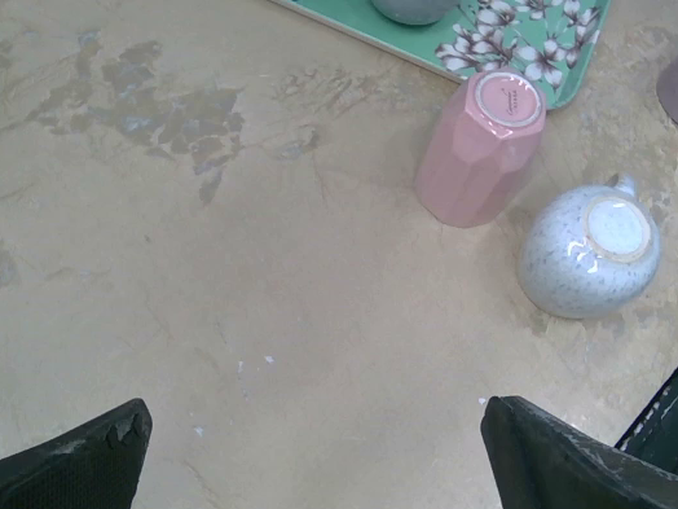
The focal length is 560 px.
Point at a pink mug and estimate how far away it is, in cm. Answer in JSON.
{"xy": [488, 132], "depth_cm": 37.7}
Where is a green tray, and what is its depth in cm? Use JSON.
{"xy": [533, 35], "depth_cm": 54.7}
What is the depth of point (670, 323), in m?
0.469
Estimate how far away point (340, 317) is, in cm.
43.4
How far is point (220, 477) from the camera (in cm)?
38.6
